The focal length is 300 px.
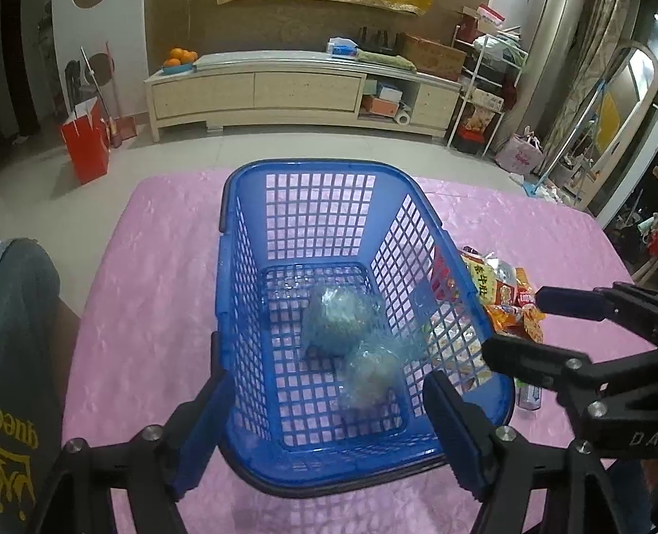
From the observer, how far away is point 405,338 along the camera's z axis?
25.6 centimetres

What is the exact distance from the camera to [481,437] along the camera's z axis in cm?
6.4

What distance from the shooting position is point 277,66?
1168 mm

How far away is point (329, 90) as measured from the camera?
1.318m

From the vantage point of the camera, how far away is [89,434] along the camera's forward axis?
180 mm

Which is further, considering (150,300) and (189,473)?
(150,300)

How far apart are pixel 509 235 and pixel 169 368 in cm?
54.1

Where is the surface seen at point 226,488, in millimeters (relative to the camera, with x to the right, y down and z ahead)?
(-86, 181, 185)

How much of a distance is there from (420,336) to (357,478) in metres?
0.153

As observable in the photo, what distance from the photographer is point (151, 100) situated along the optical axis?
1137 mm

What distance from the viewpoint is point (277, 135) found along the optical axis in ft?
4.610

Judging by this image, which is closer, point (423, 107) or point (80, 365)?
point (80, 365)

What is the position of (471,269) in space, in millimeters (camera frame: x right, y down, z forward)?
(172, 0, 332)

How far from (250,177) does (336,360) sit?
19.0 cm

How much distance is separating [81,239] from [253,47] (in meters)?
1.343

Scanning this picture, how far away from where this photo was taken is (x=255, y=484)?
103 mm

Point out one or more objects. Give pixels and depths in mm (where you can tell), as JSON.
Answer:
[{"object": "cabinet", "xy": [274, 89], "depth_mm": 1265}, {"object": "red bag", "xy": [85, 144]}, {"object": "blue plastic basket", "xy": [317, 166], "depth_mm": 269}, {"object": "pink tablecloth", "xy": [153, 268], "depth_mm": 315}, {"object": "small bottle", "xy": [528, 396], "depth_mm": 252}]

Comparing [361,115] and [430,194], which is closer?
[430,194]
